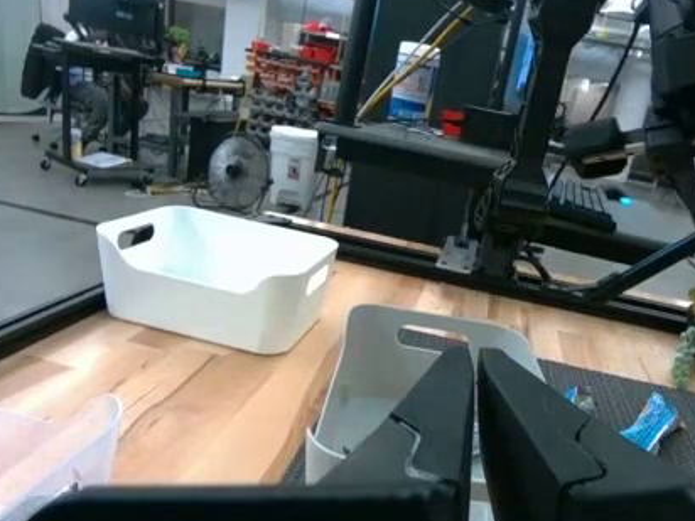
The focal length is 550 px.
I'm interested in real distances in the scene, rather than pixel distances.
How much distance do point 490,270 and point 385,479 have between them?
3.040 ft

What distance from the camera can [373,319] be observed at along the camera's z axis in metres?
0.547

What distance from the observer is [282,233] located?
786 mm

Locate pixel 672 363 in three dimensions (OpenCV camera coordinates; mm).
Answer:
(466, 148, 724)

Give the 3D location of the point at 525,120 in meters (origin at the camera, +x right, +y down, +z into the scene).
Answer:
(0.221, -0.174, 0.657)

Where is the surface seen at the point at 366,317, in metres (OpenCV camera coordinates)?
(0.021, 0.057, 0.546)

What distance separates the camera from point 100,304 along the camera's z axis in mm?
670

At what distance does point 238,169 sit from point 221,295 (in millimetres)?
3257

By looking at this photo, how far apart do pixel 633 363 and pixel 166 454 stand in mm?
603

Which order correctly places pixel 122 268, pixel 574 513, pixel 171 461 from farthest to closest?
pixel 122 268 → pixel 171 461 → pixel 574 513

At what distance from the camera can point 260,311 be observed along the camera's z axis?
599mm

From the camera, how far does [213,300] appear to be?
0.612 metres

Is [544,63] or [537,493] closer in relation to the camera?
[537,493]

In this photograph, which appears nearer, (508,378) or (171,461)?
(508,378)

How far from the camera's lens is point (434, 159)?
1.431 metres

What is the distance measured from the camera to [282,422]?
50.2 cm

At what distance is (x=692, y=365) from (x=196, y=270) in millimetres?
716

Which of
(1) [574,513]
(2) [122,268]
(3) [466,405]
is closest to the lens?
(1) [574,513]

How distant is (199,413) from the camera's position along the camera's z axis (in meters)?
0.500

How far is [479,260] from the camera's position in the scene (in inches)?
37.77

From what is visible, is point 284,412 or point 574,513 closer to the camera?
point 574,513

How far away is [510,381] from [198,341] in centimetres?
57.3

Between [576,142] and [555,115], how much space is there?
0.178 metres
